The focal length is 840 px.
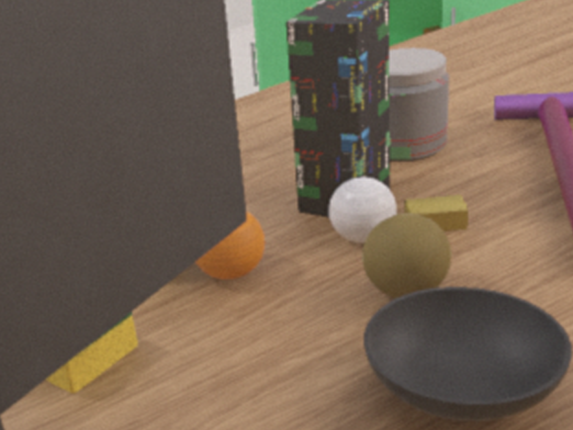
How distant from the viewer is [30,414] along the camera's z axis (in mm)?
574

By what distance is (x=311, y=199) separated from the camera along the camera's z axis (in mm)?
806

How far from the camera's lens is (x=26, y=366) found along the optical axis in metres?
0.422

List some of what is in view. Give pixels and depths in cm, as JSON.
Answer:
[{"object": "box", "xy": [338, 96], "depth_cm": 74.4}, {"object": "bowl", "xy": [467, 351], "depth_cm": 60.8}, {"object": "block", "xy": [441, 212], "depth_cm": 75.9}, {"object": "hammer", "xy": [568, 162], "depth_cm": 81.5}]

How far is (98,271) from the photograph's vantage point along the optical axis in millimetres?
457

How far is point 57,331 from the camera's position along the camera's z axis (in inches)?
17.22

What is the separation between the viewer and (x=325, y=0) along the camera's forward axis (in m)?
0.779
